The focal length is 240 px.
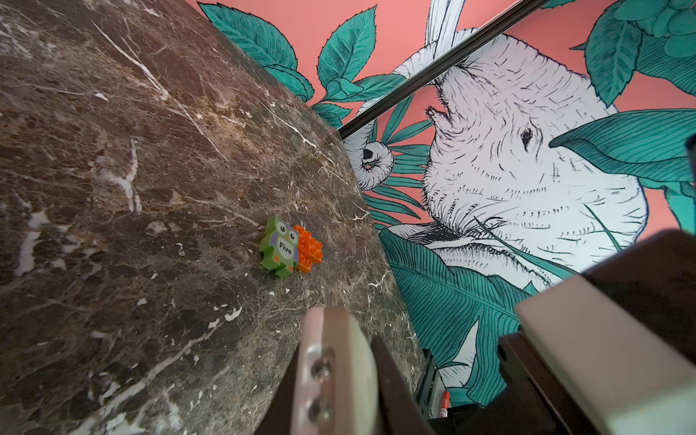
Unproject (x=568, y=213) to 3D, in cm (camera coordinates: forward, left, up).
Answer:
(60.3, -56.4, -0.9)

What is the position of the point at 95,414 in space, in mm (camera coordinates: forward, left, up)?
(142, 143, -112)

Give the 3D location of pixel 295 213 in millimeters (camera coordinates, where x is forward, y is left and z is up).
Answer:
(410, 76, -6)

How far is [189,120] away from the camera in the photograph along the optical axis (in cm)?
29.4

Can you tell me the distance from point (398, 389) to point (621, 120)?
85.8cm

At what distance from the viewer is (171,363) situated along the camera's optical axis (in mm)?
183

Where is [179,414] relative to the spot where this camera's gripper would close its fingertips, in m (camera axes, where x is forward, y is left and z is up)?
(0.081, 0.115, -0.087)

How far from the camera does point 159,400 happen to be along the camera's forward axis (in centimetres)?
16.9

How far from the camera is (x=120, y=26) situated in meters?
0.27

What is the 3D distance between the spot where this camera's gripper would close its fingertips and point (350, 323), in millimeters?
33

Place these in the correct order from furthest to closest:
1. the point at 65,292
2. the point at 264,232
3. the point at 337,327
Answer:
the point at 264,232, the point at 65,292, the point at 337,327

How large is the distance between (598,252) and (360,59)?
73.6cm

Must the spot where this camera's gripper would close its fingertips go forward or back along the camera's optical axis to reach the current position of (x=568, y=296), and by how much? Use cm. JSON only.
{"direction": "back", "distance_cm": 2.8}

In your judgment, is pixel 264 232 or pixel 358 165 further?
pixel 358 165

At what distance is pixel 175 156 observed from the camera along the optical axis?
0.26 metres

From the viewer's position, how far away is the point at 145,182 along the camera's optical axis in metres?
0.22

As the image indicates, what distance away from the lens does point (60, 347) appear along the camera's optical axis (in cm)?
14.2

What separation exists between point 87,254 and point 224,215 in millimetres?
122

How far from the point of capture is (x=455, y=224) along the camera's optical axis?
72.0cm

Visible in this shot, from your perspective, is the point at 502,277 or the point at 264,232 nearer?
the point at 264,232

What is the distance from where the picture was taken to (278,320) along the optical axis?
0.939 feet

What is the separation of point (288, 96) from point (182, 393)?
0.56 meters

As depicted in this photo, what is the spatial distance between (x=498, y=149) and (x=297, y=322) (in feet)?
2.28

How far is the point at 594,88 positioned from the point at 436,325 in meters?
0.70

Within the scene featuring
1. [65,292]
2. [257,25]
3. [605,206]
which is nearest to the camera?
[65,292]

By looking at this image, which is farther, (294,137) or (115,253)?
(294,137)

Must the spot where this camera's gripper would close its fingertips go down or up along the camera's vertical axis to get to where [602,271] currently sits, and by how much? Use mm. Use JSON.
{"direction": "up", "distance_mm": 35}
